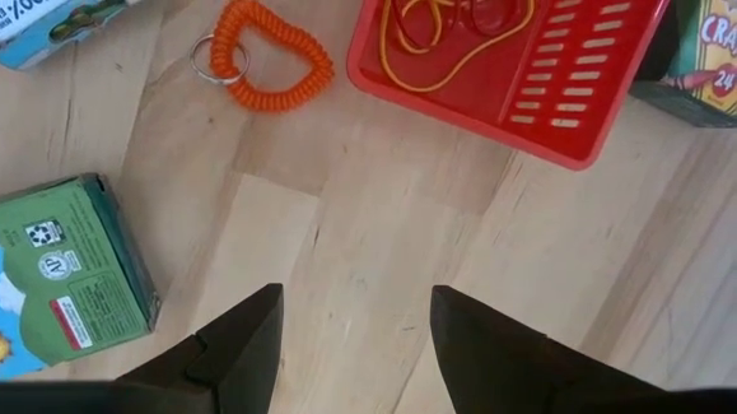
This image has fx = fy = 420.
right of the claw: the green-blue packet?
no
Would the hand remain short of the green-blue packet following a 4.2 in forward move along its axis?
no
